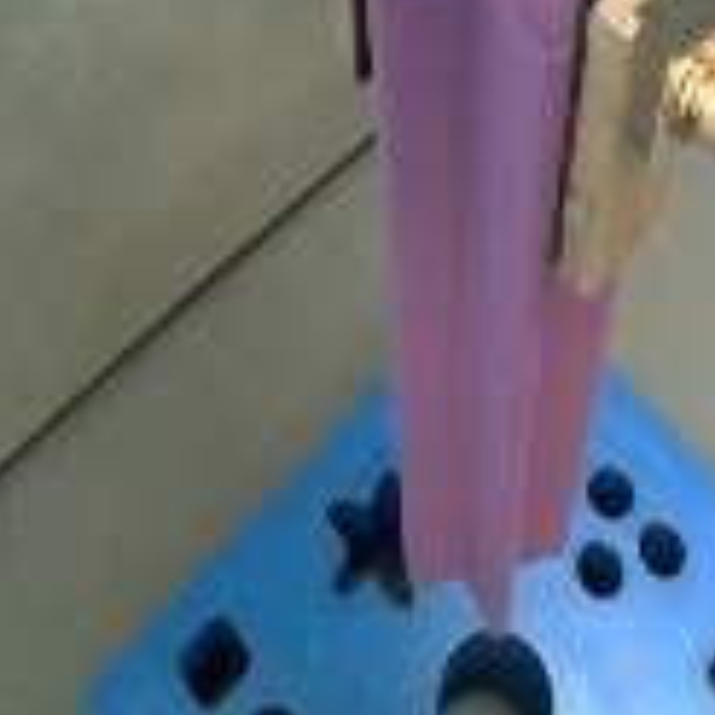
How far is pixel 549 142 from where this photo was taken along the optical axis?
5.05 inches

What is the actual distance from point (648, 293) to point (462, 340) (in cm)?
31.7

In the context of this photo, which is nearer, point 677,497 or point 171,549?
point 677,497

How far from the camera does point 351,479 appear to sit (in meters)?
0.374

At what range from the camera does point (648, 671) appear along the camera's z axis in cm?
33.2

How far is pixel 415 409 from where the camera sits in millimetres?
194

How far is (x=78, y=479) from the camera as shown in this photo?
43.6 centimetres

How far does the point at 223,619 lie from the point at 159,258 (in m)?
0.169

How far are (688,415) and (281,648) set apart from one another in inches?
8.57

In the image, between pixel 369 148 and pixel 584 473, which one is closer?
pixel 584 473

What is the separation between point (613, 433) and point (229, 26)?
9.88 inches

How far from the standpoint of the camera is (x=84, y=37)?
43.6 centimetres

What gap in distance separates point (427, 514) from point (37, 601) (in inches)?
9.86

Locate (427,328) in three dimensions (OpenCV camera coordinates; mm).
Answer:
(14, -4, 177)

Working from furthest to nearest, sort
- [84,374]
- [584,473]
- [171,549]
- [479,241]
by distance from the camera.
[84,374] → [171,549] → [584,473] → [479,241]

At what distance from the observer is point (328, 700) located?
33.5 cm

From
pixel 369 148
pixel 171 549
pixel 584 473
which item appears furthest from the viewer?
pixel 369 148

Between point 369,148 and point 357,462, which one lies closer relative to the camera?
point 357,462

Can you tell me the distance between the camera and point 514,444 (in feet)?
0.594

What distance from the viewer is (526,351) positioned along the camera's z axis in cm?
16.0

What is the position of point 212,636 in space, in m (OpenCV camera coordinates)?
(-0.055, 0.080, 0.357)

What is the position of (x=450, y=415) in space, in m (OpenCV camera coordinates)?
(0.020, 0.009, 0.196)

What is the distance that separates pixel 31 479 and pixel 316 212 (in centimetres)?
17.6
